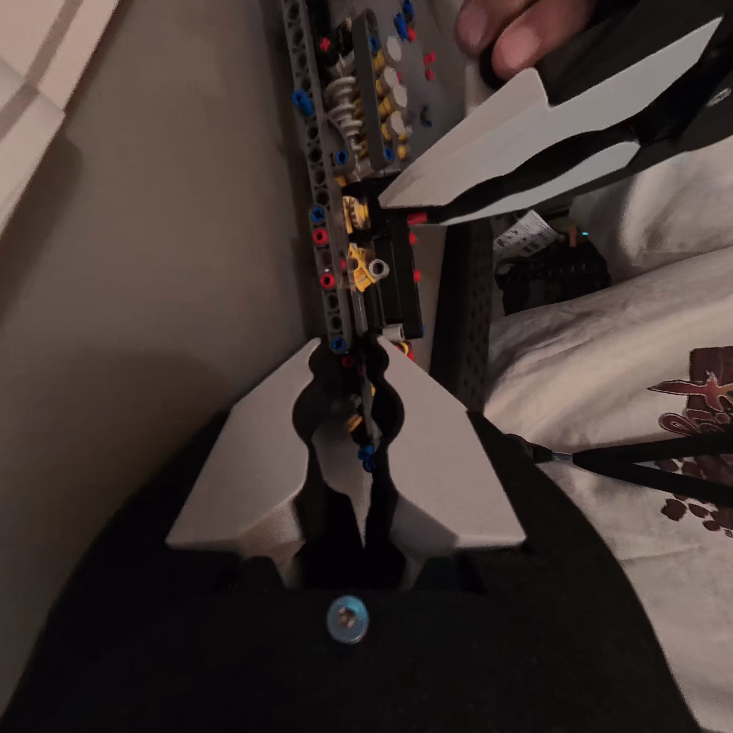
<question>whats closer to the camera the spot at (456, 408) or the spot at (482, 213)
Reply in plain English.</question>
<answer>Looks like the spot at (456, 408).</answer>
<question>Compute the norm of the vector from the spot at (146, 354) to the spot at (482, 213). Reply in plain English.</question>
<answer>They're about 14.3 cm apart.</answer>
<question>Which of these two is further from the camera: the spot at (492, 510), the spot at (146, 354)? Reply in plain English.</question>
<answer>That's the spot at (146, 354).</answer>
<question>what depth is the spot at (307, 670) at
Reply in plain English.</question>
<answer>Roughly 4.3 cm.</answer>
